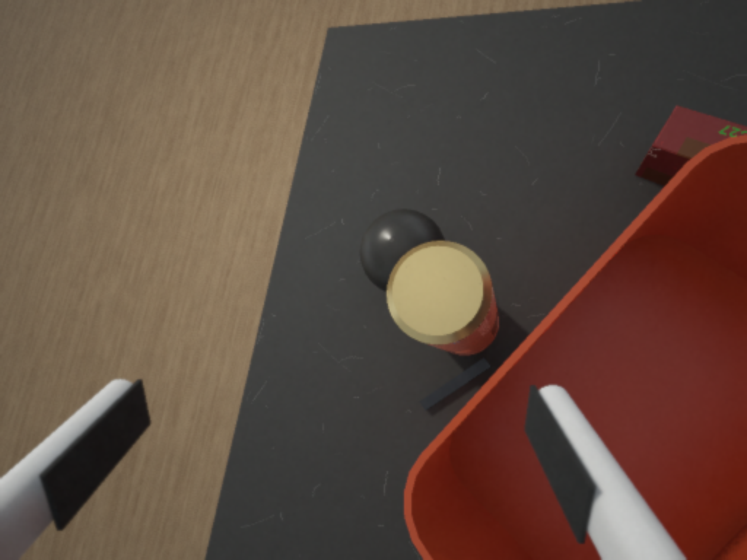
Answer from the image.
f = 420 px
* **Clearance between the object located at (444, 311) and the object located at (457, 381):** 0.2 inches
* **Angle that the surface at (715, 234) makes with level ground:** 90 degrees
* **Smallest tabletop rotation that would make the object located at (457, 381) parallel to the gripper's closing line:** 34 degrees
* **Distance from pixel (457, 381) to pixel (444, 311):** 5.2 inches
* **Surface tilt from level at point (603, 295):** 0 degrees
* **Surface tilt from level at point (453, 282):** 0 degrees
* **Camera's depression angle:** 68 degrees
